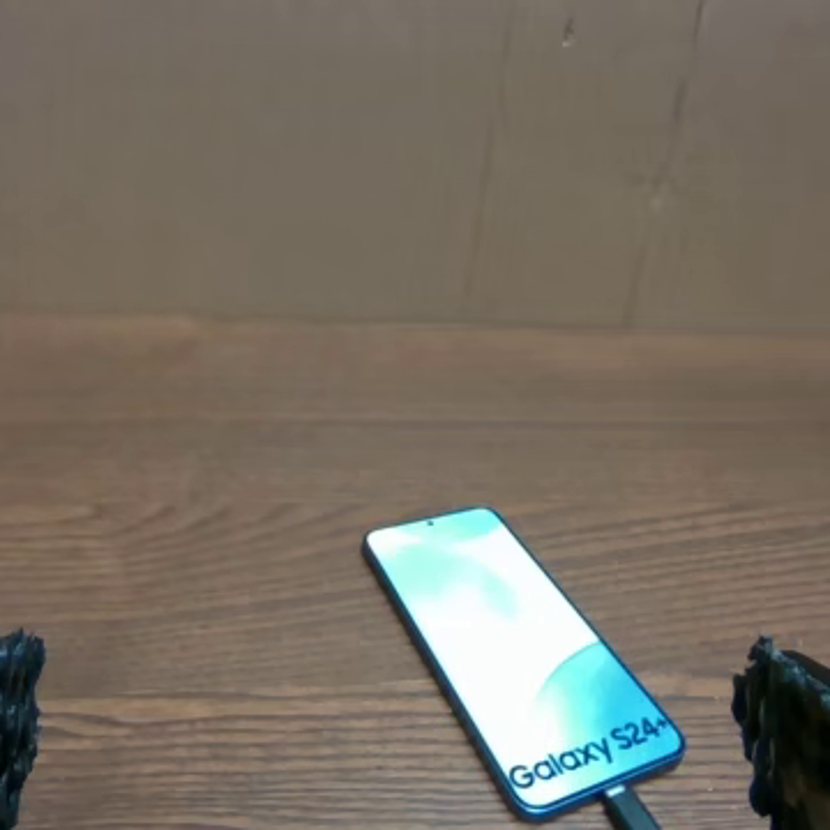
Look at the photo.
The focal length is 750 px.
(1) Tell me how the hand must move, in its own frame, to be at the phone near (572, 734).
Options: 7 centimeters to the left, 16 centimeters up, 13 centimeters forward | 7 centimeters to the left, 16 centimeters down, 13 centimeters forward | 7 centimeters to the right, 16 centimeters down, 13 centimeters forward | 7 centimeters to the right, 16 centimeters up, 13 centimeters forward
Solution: 7 centimeters to the right, 16 centimeters down, 13 centimeters forward
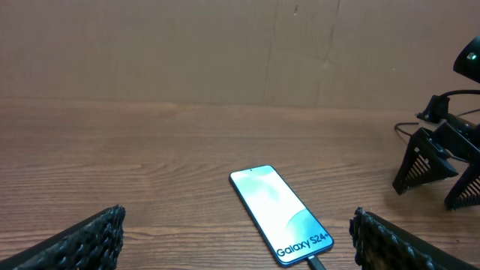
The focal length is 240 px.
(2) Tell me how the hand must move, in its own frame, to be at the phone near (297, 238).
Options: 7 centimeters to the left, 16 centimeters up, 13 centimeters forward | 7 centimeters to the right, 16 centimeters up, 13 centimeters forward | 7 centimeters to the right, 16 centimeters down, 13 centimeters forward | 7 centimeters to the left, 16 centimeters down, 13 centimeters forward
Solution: 7 centimeters to the right, 16 centimeters down, 13 centimeters forward
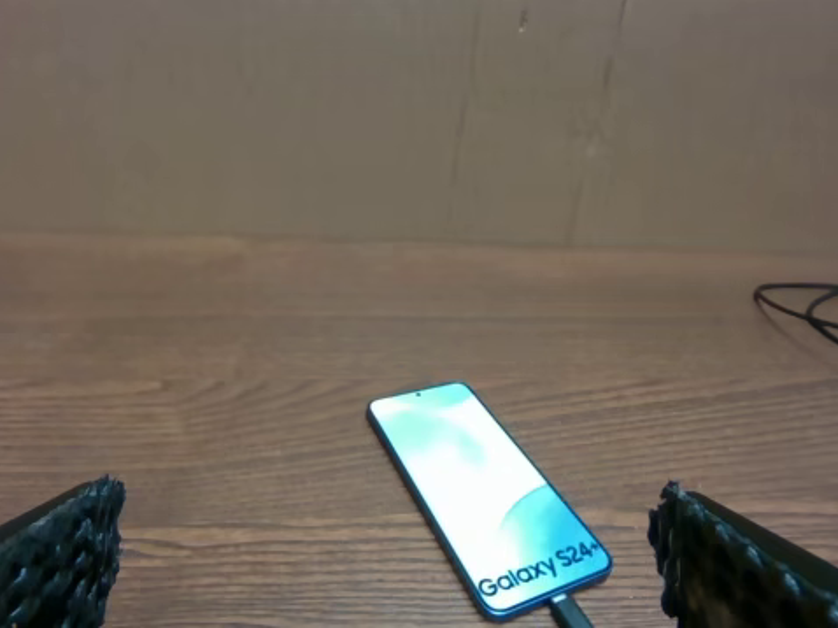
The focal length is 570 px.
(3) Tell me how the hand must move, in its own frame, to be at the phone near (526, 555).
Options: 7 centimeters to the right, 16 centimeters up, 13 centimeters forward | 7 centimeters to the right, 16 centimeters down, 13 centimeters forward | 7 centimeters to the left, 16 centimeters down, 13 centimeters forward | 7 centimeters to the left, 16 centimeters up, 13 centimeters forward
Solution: 7 centimeters to the right, 16 centimeters down, 13 centimeters forward
